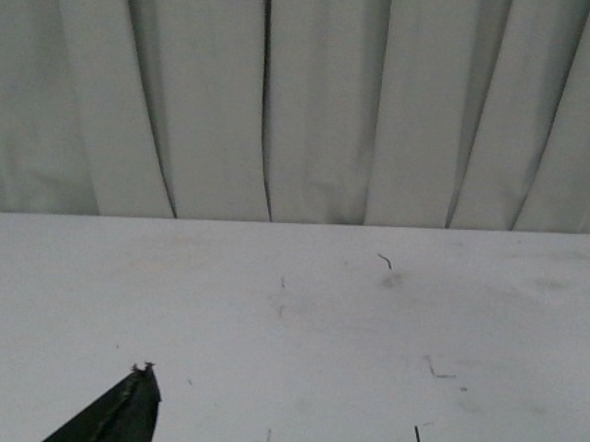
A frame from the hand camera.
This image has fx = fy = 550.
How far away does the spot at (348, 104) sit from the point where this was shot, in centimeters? Looks like 61.5 centimeters.
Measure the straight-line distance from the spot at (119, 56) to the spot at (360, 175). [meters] 0.298 meters or so.
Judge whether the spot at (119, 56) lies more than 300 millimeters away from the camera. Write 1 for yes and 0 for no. 1
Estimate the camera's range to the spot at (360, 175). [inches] I'd say 26.4 inches.
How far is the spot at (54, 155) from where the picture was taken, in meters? The spot at (54, 155) sits about 0.677 meters away.
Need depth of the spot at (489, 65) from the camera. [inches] Depth: 22.9 inches.
